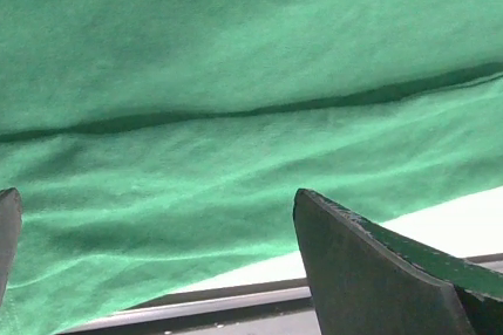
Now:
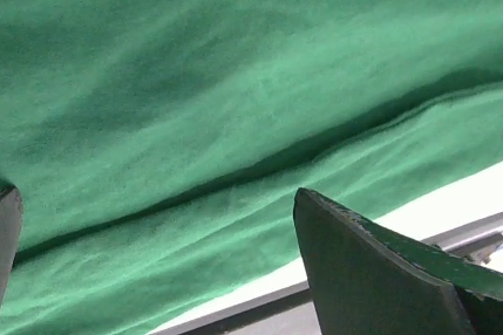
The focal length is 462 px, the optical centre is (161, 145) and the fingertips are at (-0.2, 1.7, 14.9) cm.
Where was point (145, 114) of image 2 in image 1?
out of view
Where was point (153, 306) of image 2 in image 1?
[226, 238]
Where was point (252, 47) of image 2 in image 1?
out of view
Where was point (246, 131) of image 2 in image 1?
[352, 53]
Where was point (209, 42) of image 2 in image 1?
out of view
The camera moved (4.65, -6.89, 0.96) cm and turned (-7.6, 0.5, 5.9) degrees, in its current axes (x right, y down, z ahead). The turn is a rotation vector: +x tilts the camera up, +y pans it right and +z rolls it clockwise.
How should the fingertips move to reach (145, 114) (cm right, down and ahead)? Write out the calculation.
Same point in image 1: out of view, so can't triangulate
Depth by eye ≈ 14.4 cm
Right of the camera = (x - centre x) * depth / focal length = (145 - 161) * 14.4 / 462 = -0.5 cm
Down from the camera = (y - centre y) * depth / focal length = (114 - 145) * 14.4 / 462 = -1.0 cm
Offset = (right, down, depth) - fingertips = (-0.5, -1.0, 14.4) - (-0.2, 1.7, 14.9) = (-0.3, -2.7, -0.5) cm
Between the fingers? no
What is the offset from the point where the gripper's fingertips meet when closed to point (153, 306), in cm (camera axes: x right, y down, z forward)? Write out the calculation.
Same point in image 1: (226, 238)
Lens distortion: small
Without the rotation = (226, 238) rotated by (7.6, -0.5, -5.9) degrees = (227, 169)
Disparity in y = 169 - 306 = -137 px
Pixels from centre = 169 - 145 = 24 px
Depth = (focal length * move down - pixels from centre * move ahead) / disparity = (462 * (-6.89) - 24 * 0.96) / (-137) = (-3183.18 - 23.04) / (-137) = -3206.22 / (-137) = 23.4 cm
Right of the camera = (x - centre x) * depth / focal length = (153 - 161) * 23.4 / 462 = -0.4 cm
Down from the camera = (y - centre y) * depth / focal length = (306 - 145) * 23.4 / 462 = 8.2 cm
Offset = (right, down, depth) - fingertips = (-0.4, 8.2, 23.4) - (-0.2, 1.7, 14.9) = (-0.2, 6.5, 8.5) cm
Between the fingers? no
